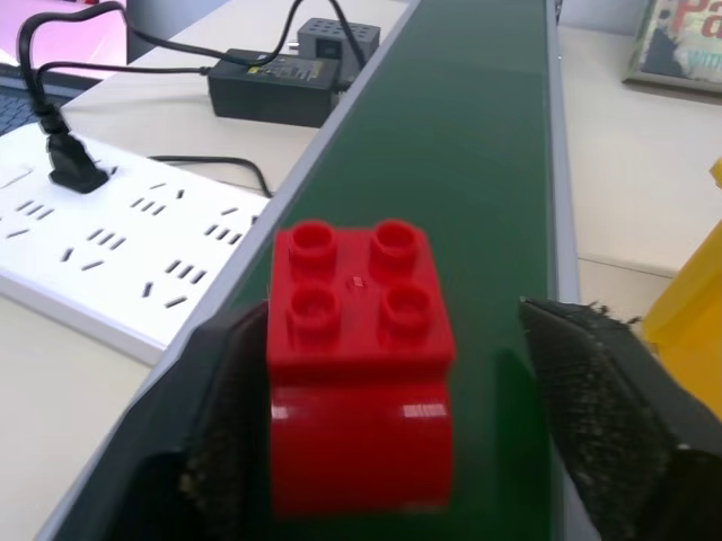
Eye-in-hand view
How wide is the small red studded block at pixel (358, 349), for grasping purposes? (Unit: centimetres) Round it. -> About 3 cm.
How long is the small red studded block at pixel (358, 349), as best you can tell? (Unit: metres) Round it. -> About 0.06 m.
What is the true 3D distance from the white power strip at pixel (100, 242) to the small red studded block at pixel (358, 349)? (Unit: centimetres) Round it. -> About 16 cm.
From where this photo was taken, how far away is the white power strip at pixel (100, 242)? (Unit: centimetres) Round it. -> About 19 cm.
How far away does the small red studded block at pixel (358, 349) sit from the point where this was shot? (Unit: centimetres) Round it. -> About 8 cm.
